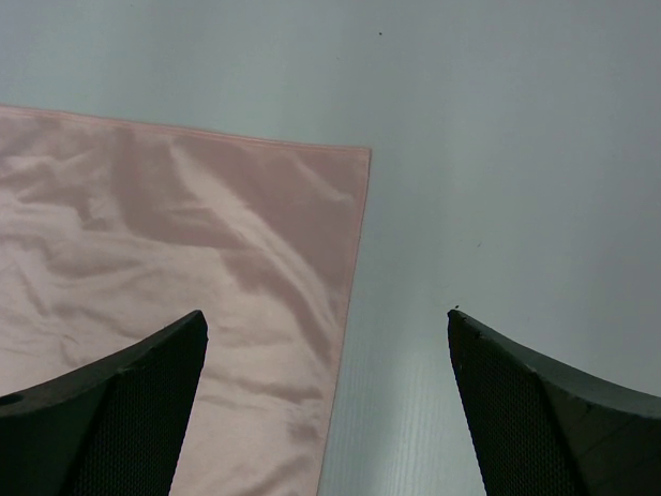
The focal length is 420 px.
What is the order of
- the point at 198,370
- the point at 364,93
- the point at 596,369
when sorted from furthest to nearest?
the point at 364,93 → the point at 596,369 → the point at 198,370

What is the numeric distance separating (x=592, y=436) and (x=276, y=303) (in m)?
0.324

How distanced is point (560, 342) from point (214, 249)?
1.018 feet

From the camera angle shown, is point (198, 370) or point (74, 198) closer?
point (198, 370)

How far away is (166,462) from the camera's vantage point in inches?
4.19

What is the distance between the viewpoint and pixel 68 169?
41.4cm

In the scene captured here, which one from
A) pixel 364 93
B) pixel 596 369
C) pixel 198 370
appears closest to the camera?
pixel 198 370

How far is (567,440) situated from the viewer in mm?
70

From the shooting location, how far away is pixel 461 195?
1.211ft

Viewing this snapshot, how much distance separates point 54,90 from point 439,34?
1.287 ft

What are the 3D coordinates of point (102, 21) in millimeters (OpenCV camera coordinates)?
(-239, -237, 433)

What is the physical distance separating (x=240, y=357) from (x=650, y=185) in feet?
1.258

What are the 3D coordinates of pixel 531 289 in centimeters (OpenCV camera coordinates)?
(17.0, 3.5, 35.3)

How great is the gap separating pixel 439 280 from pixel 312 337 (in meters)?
0.122

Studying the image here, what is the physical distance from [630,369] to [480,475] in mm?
307

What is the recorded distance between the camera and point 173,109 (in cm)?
41.0

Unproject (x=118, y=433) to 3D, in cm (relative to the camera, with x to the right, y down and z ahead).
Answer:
(-4.2, 3.7, 8.3)

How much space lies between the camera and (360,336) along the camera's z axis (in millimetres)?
363

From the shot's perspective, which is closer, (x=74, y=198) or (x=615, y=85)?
(x=615, y=85)

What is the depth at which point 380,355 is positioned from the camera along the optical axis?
14.14 inches

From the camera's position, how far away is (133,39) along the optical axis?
16.78 inches

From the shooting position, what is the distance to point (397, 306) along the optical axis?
36.3 centimetres
